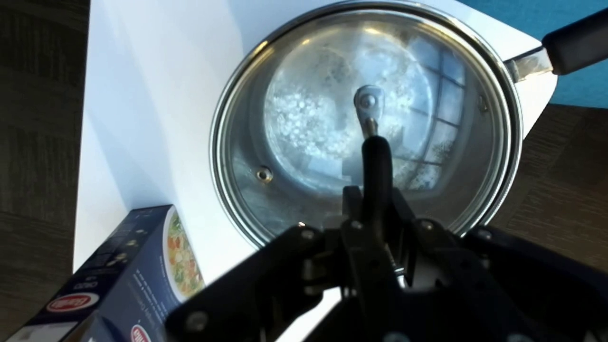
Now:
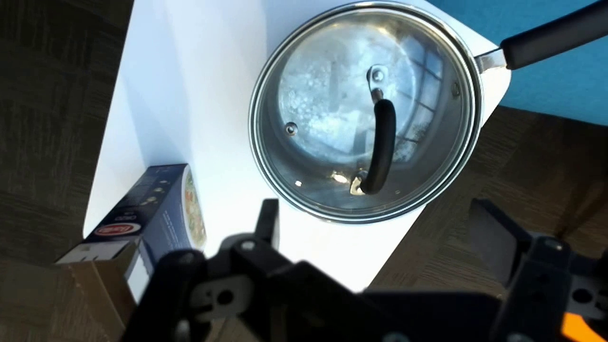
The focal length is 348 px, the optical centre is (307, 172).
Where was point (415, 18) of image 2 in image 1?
[418, 18]
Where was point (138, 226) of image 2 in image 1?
[97, 297]
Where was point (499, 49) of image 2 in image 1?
[541, 49]
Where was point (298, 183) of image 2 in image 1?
hidden
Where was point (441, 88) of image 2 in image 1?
[465, 98]
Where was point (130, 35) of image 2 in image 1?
[89, 67]
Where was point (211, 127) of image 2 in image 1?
[194, 162]
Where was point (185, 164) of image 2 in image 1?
[169, 205]
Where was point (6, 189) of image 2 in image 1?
[39, 216]
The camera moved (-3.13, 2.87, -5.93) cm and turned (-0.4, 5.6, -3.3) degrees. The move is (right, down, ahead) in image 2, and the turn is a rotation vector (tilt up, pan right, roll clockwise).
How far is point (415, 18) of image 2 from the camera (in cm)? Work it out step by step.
Match in image 1: (418, 18)
Lens distortion: small
Without the rotation = (418, 18) rotated by (0.4, -5.6, 3.3) degrees = (390, 25)
Shift in x = 390 − 415 = -25 px
Pixels from centre = 390 − 307 = 83 px
Depth = (focal length × move right − pixels from centre × move ahead) / shift = (348 × (-3.13) − 83 × (-5.93)) / (-25) = (-1089.24 − (-492.19)) / (-25) = -597.05 / (-25) = 23.9 cm
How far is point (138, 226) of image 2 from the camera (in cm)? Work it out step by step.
Match in image 1: (97, 297)
Lens distortion: small
Without the rotation = (97, 297) rotated by (0.4, -5.6, 3.3) degrees = (41, 289)
Shift in x = 41 − 138 = -97 px
Pixels from centre = 41 − 307 = -266 px
Depth = (focal length × move right − pixels from centre × move ahead) / shift = (348 × (-3.13) − (-266) × (-5.93)) / (-97) = (-1089.24 − 1577.38) / (-97) = -2666.62 / (-97) = 27.5 cm
